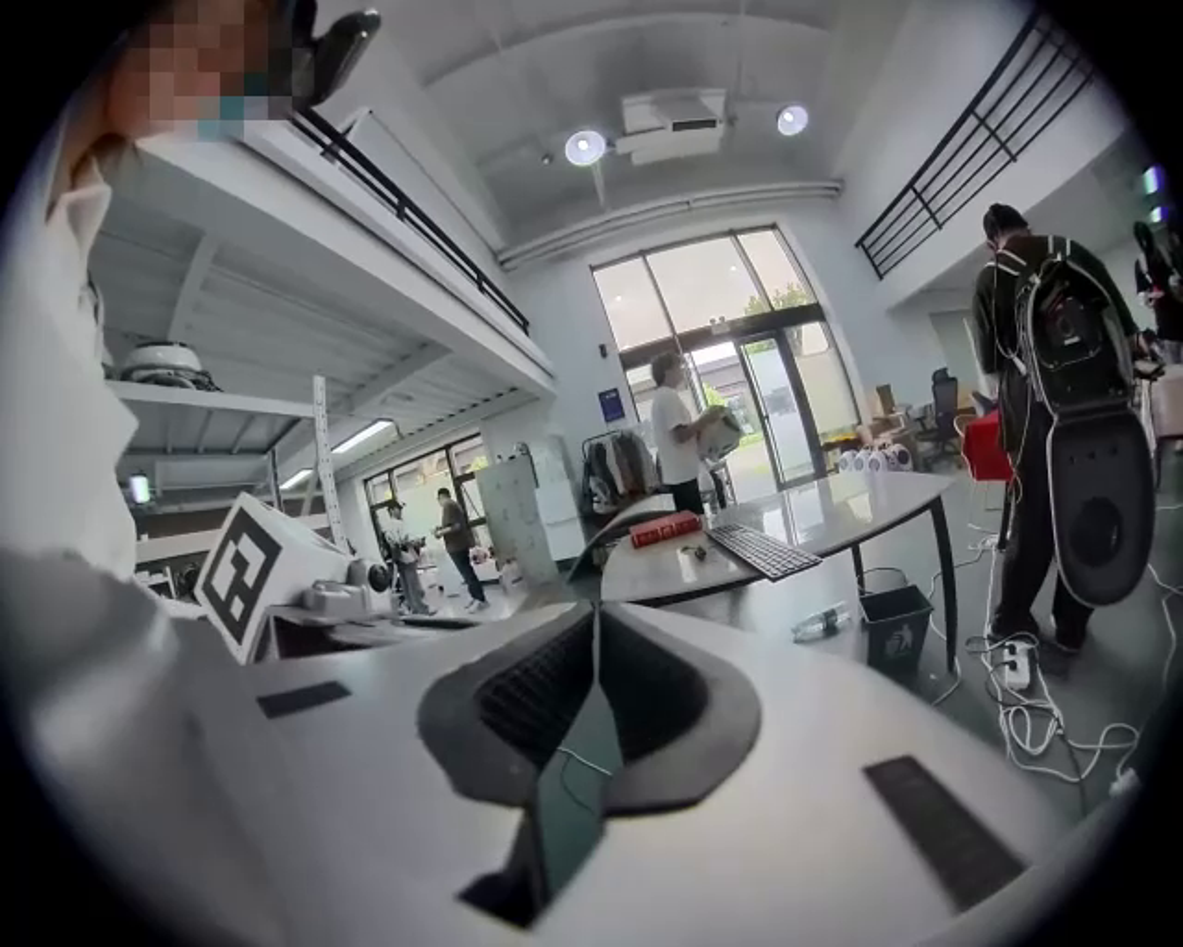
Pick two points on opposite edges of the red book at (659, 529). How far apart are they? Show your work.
True size ≈ 25.8 cm
Opposite edges: (633, 538), (698, 518)
Size in pixels = sqrt((698 - 633)^2 + (538 - 518)^2) = 68 px
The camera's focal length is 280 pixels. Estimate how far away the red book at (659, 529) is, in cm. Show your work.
Depth = focal length * true size / size in pixels = 280 * 25.8 / 68 = 106.2 cm
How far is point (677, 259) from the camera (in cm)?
403.2
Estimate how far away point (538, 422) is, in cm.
409.6
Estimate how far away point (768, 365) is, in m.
3.765
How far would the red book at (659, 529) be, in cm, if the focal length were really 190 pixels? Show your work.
Depth = focal length * true size / size in pixels = 190 * 25.8 / 68 = 72.1 cm
